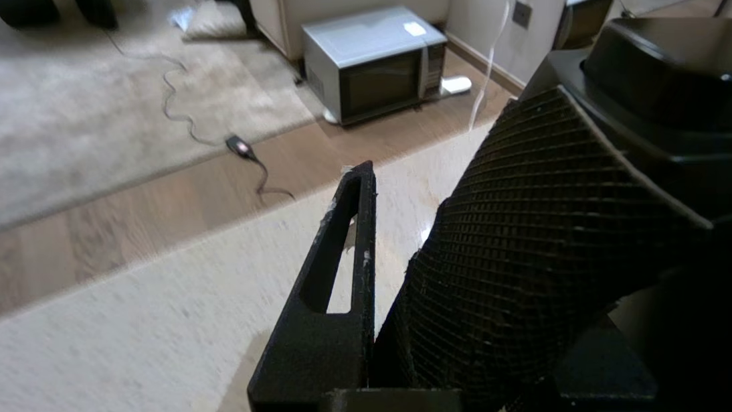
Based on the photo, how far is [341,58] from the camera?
153.6cm

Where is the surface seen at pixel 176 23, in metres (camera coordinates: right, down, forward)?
(-0.971, -0.942, 2.244)

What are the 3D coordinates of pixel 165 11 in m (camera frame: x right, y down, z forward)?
(-1.074, -1.047, 2.341)

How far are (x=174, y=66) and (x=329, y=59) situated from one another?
2.815ft

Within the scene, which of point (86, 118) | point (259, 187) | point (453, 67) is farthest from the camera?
point (453, 67)

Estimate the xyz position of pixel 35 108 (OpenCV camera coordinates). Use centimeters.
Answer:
(-132.5, -39.1, 177.9)

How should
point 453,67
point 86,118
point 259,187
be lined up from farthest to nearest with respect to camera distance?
point 453,67 > point 86,118 > point 259,187

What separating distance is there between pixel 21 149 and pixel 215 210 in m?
0.819

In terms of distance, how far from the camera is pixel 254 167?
5.154 ft

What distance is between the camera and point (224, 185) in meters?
1.513

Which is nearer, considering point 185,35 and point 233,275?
point 233,275

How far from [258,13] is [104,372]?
188.7cm

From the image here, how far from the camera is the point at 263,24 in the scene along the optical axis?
6.138ft

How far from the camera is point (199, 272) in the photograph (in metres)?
0.302

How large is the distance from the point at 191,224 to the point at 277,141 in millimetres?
453

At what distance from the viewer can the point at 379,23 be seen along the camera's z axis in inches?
67.67

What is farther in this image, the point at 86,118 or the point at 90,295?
the point at 86,118

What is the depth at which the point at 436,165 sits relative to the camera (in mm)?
374

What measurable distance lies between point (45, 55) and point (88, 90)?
408mm

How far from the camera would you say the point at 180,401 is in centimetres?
24.5

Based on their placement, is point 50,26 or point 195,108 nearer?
point 195,108

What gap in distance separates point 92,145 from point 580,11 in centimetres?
218.4

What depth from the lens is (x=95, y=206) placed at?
145.1 cm
